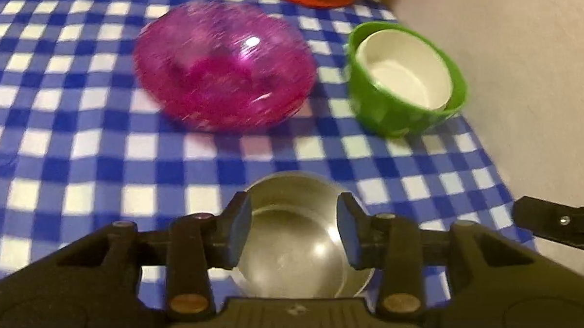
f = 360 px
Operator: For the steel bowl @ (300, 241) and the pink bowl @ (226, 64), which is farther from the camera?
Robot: pink bowl
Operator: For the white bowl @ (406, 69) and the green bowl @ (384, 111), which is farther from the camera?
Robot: white bowl
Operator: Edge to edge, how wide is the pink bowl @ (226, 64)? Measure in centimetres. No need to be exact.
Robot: 18
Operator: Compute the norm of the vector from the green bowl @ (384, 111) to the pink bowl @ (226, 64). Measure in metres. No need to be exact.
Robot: 0.18
